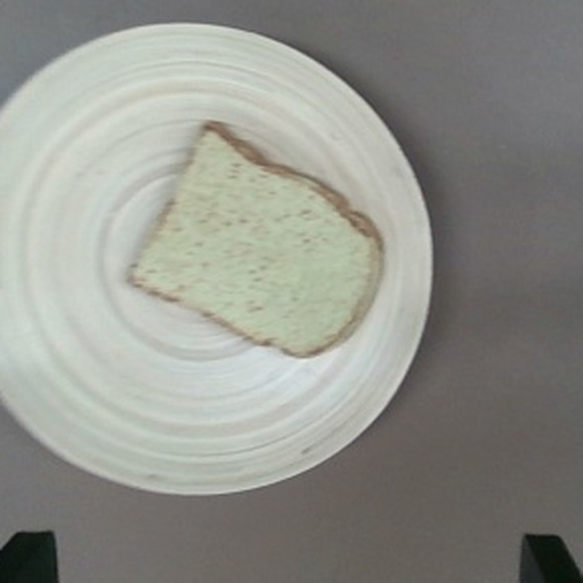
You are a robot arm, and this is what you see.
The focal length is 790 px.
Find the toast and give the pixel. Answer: x=262, y=241
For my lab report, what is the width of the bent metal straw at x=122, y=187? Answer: I don't see any bent metal straw in this image.
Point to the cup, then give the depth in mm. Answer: The camera can't see the cup from here.
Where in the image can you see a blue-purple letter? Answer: I don't see the blue-purple letter anywhere in the frame.
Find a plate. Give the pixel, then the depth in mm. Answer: x=69, y=316, 521 mm
